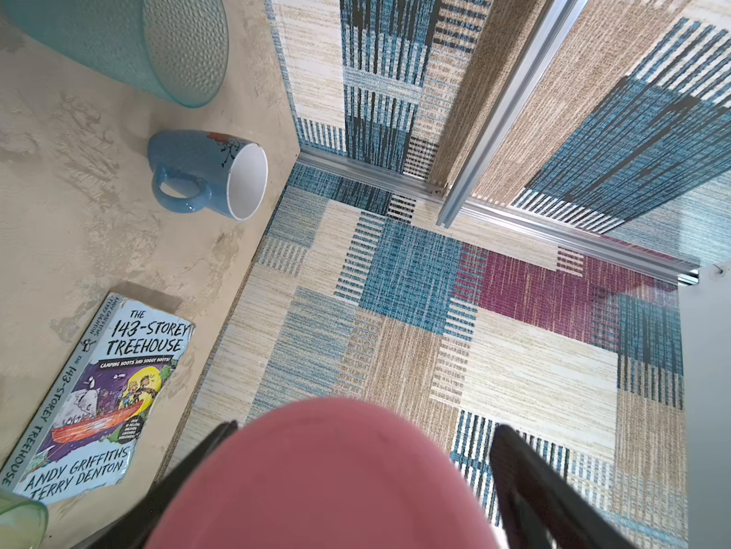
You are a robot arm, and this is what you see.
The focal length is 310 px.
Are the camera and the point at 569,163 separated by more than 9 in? yes
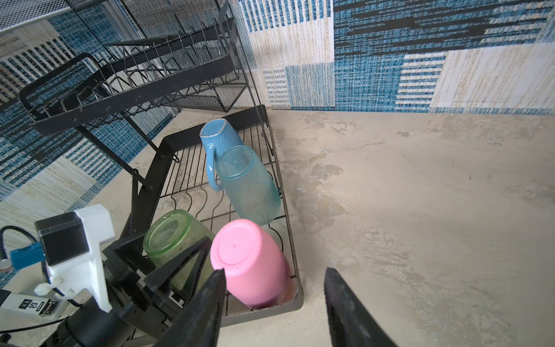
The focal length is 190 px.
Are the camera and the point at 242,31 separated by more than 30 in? no
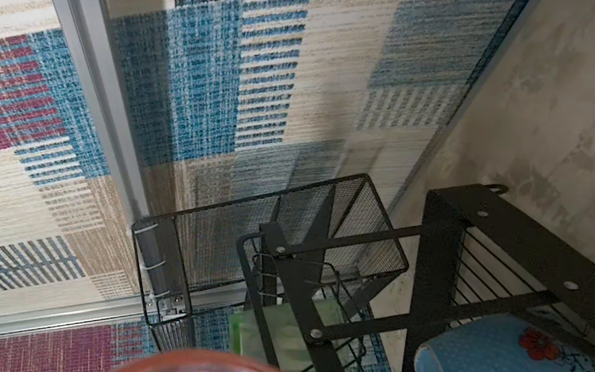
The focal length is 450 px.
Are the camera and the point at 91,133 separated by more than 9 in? yes
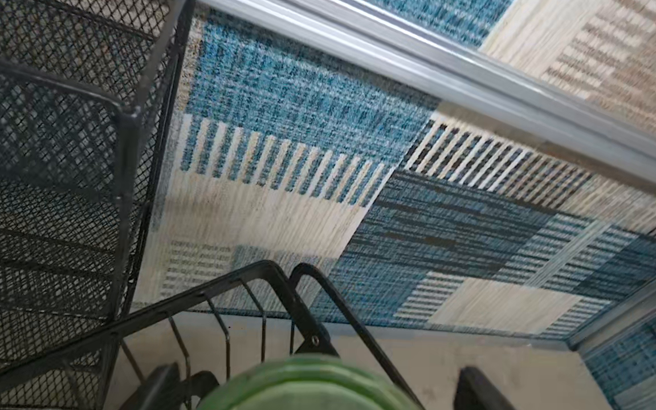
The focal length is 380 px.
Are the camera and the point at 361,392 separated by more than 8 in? no
